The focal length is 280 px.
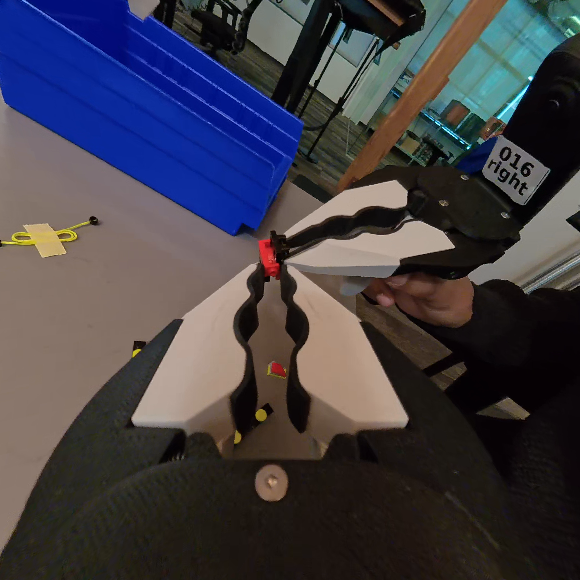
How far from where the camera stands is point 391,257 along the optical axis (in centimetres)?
15.9

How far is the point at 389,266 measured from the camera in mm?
160

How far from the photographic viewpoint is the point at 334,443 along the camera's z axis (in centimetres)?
5.9

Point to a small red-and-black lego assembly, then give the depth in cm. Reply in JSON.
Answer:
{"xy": [270, 256], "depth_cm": 14.6}

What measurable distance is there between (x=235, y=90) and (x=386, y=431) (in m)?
0.475

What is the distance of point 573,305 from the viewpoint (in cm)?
30.1

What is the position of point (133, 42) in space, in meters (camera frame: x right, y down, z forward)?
(-0.218, -0.343, 0.379)

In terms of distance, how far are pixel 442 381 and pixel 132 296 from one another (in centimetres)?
176.5

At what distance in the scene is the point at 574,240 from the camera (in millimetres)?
2383

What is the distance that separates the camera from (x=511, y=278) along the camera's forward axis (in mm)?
2659

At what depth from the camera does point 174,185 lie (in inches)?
11.68

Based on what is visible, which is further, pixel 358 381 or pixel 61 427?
pixel 61 427

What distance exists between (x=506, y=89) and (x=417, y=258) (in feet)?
21.948

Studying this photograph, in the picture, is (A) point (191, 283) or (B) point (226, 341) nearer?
(B) point (226, 341)

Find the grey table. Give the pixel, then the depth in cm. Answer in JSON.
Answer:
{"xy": [51, 319], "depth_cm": 17.5}

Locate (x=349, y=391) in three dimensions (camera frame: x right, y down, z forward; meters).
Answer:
(0.015, 0.026, 0.072)

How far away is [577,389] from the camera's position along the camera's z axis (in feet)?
0.757

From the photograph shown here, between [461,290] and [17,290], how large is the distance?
0.321m

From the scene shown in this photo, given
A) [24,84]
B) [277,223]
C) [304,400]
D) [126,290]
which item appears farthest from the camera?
[277,223]
